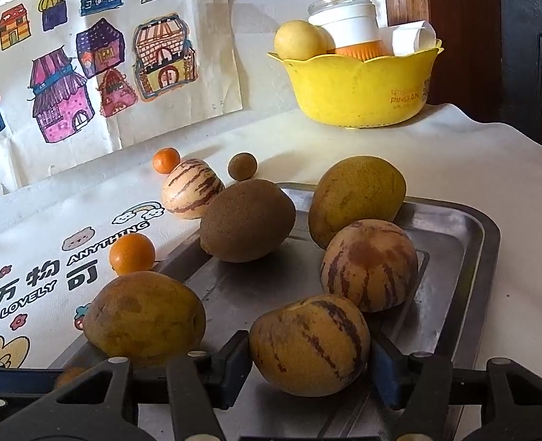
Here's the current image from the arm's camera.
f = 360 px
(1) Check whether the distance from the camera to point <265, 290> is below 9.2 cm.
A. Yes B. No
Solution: B. No
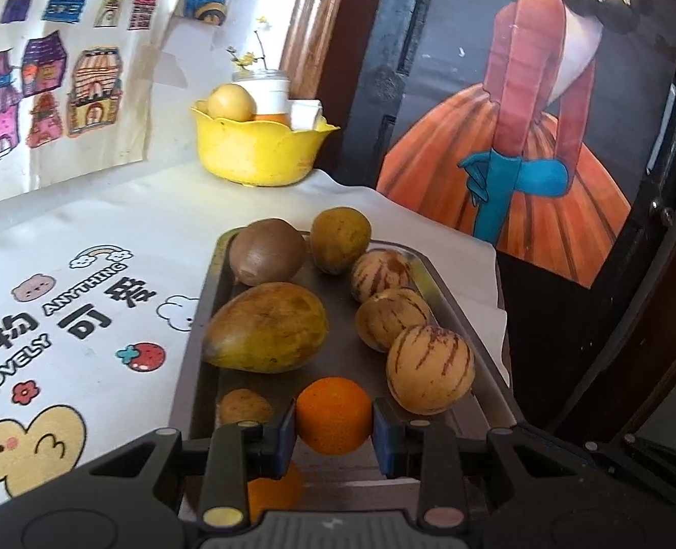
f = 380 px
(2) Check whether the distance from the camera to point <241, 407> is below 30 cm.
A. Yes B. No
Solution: A. Yes
